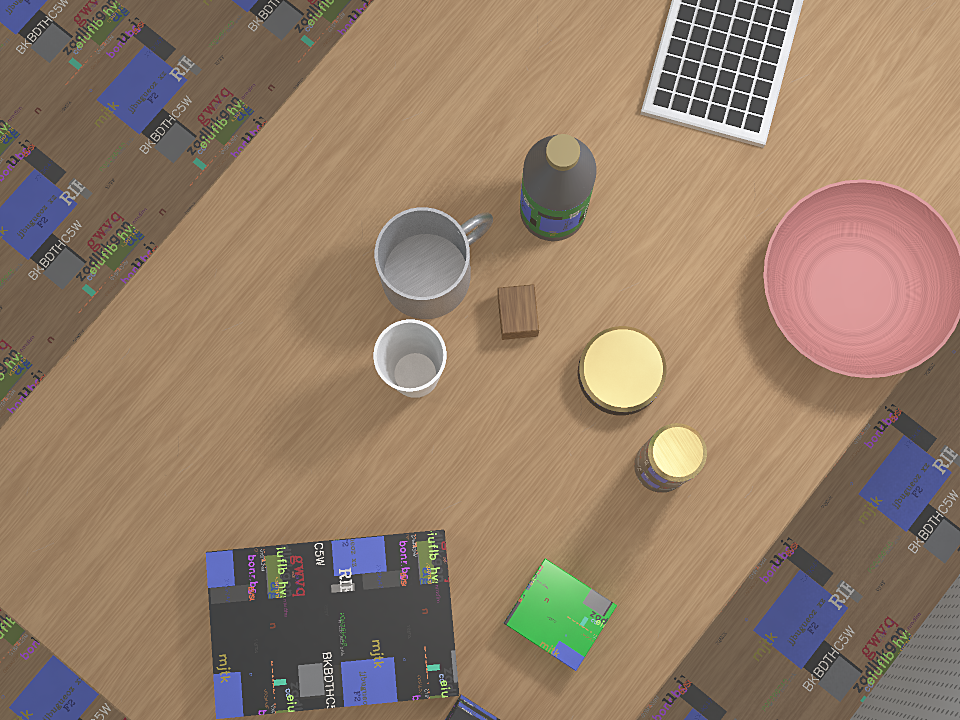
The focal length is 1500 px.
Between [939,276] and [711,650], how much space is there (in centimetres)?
89.3

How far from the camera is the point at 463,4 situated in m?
1.56

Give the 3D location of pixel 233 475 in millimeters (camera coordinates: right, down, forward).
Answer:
(-243, 114, 1481)

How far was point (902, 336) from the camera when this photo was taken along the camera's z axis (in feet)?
4.88

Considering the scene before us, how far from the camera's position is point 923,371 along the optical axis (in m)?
2.27

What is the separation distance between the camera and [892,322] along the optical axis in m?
1.50

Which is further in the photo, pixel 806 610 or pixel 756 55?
pixel 806 610

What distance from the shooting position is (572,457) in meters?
1.48

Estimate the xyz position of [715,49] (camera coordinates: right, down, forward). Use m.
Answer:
(0.240, -0.317, 1.535)

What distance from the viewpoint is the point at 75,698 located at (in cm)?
219.8

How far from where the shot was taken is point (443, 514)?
147.5 cm

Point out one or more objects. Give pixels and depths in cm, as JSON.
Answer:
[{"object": "box", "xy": [560, 614], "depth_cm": 143.1}, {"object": "can", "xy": [621, 370], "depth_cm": 146.2}]

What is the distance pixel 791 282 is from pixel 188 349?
60.5 centimetres

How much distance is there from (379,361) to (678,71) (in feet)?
1.44

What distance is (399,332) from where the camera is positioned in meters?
1.42

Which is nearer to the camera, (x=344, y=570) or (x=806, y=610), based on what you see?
(x=344, y=570)

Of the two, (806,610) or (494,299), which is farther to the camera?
(806,610)

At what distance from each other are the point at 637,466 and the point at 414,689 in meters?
0.30
